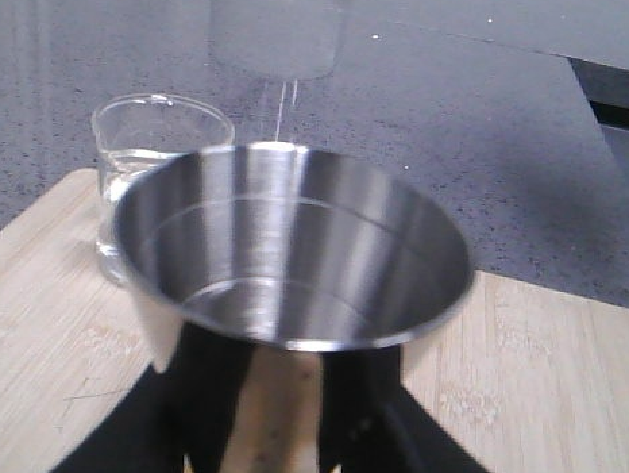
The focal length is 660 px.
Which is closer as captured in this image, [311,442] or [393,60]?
[311,442]

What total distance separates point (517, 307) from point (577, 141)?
0.268 meters

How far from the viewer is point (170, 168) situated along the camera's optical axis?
96 millimetres

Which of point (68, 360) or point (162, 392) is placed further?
point (68, 360)

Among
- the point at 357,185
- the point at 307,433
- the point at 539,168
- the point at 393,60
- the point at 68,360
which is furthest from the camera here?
the point at 393,60

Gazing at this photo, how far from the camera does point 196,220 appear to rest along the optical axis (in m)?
0.104

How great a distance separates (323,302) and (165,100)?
15.2cm

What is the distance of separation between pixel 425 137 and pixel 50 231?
0.278m

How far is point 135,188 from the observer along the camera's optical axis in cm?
8.9

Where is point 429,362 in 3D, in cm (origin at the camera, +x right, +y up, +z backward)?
(4.1, -4.5, -24.2)

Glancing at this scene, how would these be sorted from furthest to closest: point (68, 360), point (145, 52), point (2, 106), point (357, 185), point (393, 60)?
point (393, 60)
point (145, 52)
point (2, 106)
point (68, 360)
point (357, 185)

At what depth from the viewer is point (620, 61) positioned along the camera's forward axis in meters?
0.714

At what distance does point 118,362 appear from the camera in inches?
8.22

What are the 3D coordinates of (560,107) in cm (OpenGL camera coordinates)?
(20.2, 10.7, -56.3)

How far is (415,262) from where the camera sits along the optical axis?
0.326ft

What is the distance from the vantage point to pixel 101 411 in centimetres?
8.9

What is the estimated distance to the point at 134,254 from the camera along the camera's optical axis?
0.087 meters

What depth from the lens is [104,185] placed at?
0.764 feet

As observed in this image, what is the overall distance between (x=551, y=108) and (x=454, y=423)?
40.5 centimetres

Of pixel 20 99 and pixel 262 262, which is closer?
pixel 262 262

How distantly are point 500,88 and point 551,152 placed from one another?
4.72 inches

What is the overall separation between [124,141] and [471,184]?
0.242 metres

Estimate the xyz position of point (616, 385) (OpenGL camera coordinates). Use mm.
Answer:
(109, -54, -253)
